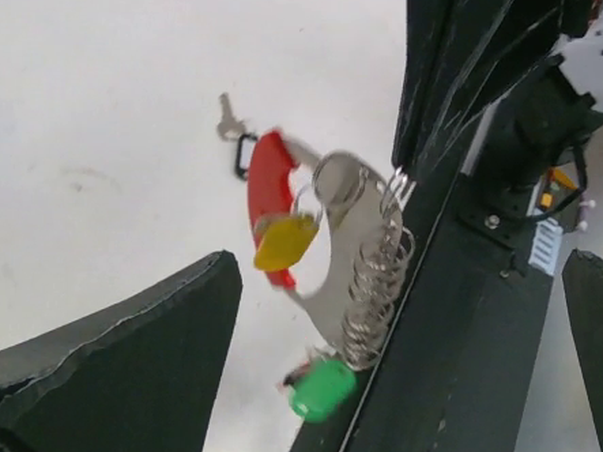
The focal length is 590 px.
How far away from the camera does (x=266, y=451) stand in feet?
1.39

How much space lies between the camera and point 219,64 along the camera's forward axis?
579 mm

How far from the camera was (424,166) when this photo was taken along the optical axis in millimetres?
216

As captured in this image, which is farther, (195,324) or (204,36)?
(204,36)

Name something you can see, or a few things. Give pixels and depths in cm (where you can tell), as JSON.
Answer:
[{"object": "yellow tag", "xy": [285, 243], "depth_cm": 26.2}, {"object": "green tag", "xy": [321, 388]}]

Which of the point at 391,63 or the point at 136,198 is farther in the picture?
the point at 391,63

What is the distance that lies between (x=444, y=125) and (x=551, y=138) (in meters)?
0.38

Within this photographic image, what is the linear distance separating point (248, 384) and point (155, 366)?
34.5cm

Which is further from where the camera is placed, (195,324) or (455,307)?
(455,307)

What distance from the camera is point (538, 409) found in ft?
1.60

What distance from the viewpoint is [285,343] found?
0.46 meters

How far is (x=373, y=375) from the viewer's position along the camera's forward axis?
0.47 metres

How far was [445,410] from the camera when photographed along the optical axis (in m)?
0.47

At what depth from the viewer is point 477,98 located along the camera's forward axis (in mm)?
217

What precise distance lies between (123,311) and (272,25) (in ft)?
1.83

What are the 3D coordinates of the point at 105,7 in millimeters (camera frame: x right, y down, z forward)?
(-179, -203, 576)

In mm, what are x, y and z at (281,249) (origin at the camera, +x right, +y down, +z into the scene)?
(-8, 10, 263)

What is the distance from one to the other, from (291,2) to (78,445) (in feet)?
2.05
